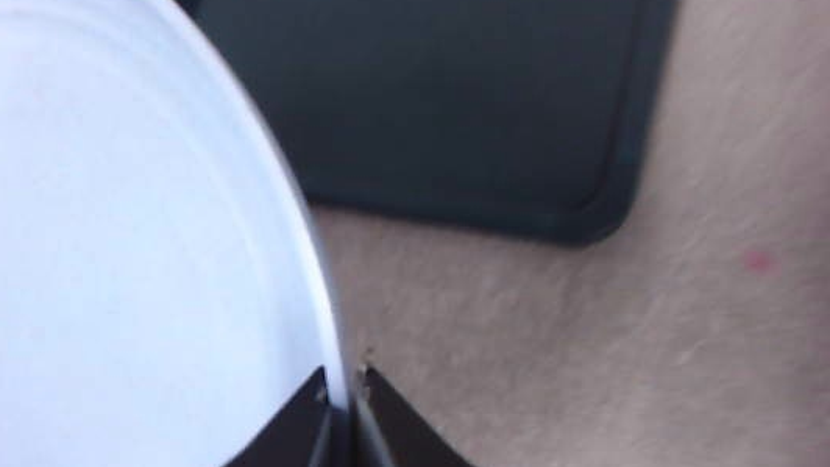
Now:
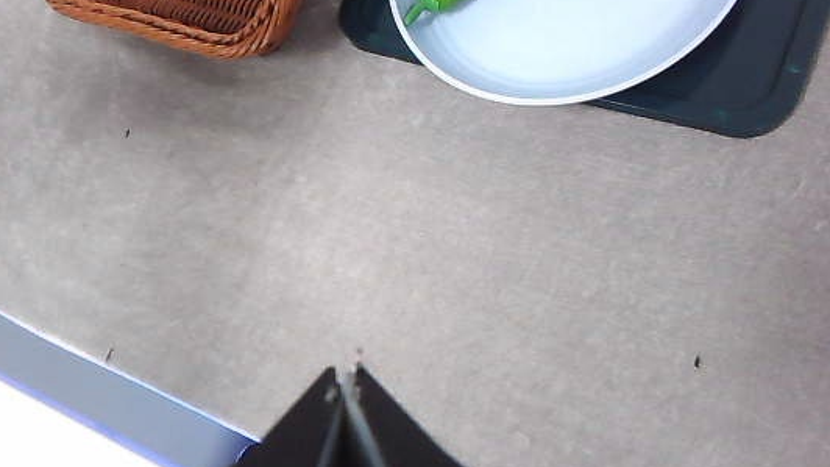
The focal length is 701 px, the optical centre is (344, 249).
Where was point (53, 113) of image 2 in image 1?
out of view
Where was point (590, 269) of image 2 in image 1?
hidden
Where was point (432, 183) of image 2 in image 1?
hidden
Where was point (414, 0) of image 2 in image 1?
hidden
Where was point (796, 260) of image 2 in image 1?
[661, 404]
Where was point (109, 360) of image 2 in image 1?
out of view
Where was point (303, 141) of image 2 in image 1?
hidden
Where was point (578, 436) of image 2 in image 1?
out of view
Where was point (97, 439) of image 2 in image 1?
out of view
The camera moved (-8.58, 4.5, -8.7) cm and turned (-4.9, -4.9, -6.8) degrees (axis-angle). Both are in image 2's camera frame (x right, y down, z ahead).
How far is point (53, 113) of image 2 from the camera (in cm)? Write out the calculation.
Same point in image 1: out of view, so can't triangulate
Depth by eye ≈ 53.4 cm
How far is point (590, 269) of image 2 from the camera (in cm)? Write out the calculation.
Same point in image 1: hidden, so can't triangulate
Depth by eye ≈ 37.4 cm
